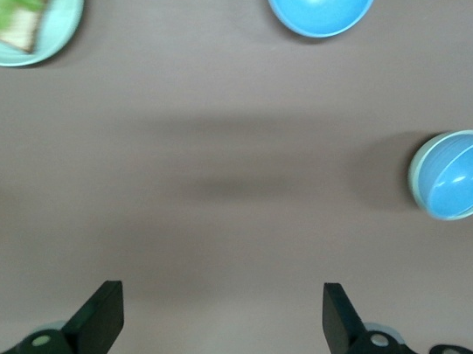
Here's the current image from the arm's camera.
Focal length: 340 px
Please find the distance between the green bowl at (416, 180) and the gripper's fingertips. I need it in m. -> Close to 0.412 meters.
